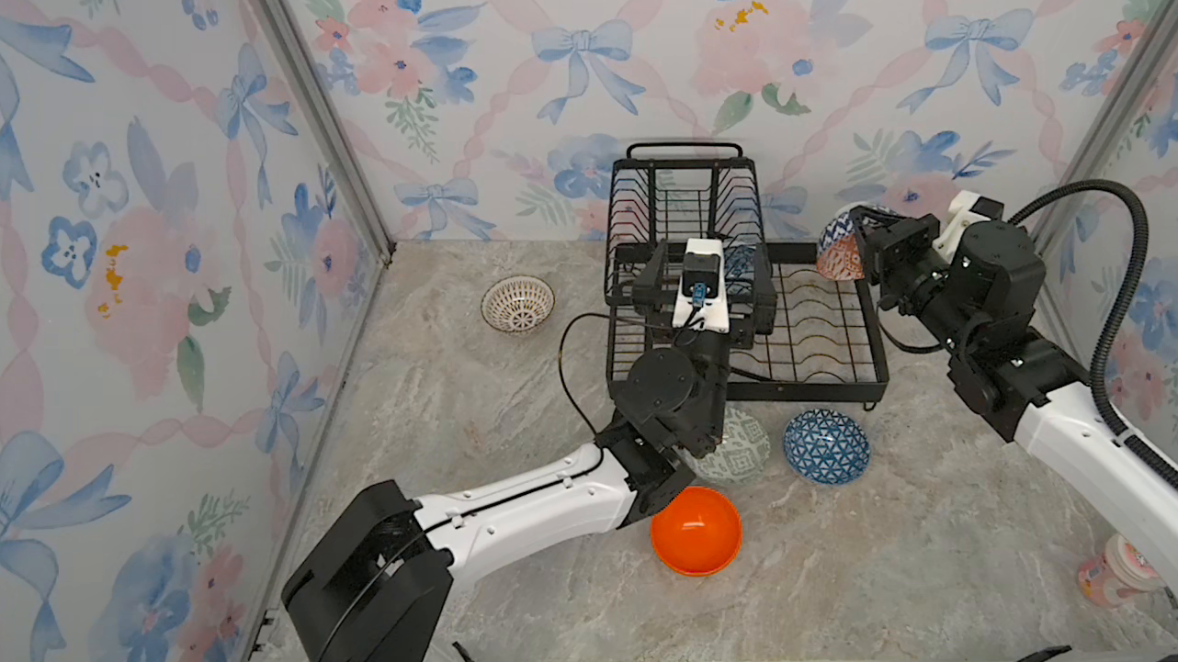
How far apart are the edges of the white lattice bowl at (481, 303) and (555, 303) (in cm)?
11.7
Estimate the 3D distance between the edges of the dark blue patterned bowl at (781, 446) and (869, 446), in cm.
11.9
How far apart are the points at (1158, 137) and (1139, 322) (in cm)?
26.5
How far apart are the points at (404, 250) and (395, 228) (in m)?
0.048
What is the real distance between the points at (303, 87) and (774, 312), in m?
0.767
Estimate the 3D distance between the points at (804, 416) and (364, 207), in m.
0.809
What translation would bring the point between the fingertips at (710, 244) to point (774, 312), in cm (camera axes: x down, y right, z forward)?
7.0, 5.8, -4.4
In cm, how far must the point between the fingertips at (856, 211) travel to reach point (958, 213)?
10.6
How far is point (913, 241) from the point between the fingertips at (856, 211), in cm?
10.7
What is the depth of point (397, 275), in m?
1.199
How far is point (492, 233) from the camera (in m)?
1.248
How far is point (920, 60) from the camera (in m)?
0.989
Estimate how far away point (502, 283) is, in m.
1.104
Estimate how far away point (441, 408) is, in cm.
102.0
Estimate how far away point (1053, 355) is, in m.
0.571
